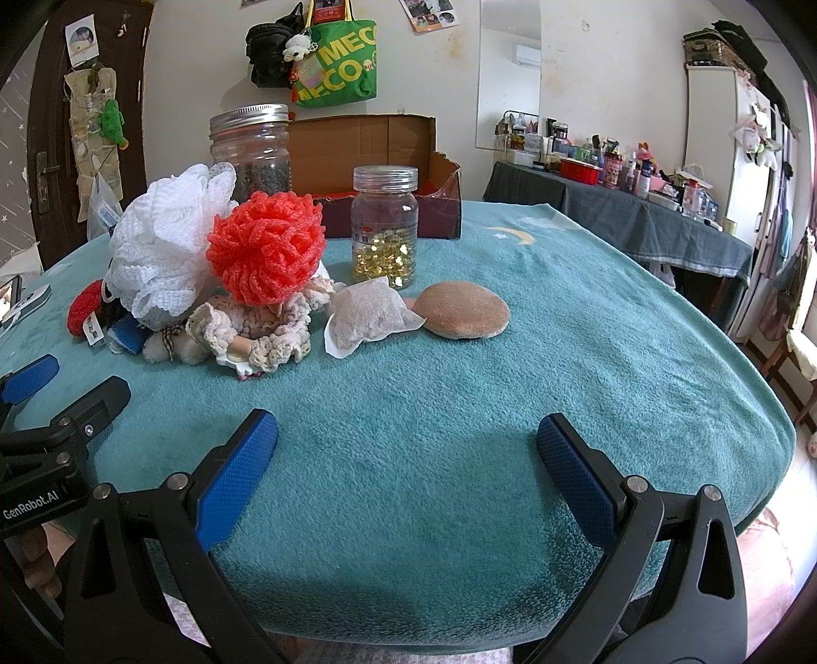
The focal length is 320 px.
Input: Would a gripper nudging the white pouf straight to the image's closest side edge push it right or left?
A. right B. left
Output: B
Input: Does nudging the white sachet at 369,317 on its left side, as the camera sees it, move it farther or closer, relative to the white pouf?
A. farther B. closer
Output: A
